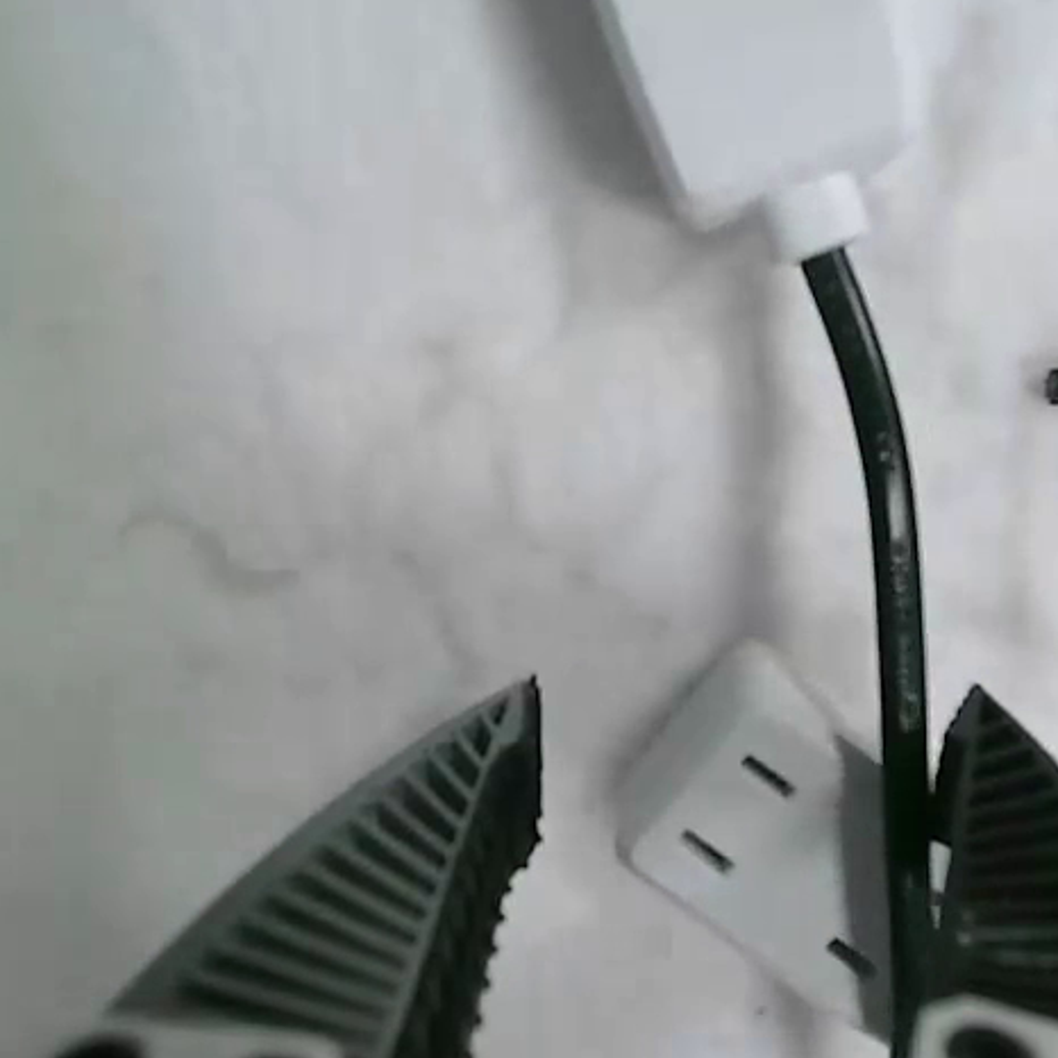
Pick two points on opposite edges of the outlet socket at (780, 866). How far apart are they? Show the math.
Real size ≈ 3.2 cm
Opposite edges: (726, 938), (866, 756)
Size in the image = √((866 - 726)² + (938 - 756)²) = 230 px
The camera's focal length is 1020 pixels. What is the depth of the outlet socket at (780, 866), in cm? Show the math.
Depth = focal length · real size / size in the image = 1020 · 3.2 / 230 = 14.2 cm
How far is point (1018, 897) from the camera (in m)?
0.09
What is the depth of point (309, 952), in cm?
8.5
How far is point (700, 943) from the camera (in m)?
0.15
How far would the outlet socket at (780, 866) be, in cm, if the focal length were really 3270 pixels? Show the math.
Depth = focal length · real size / size in the image = 3270 · 3.2 / 230 = 45.5 cm
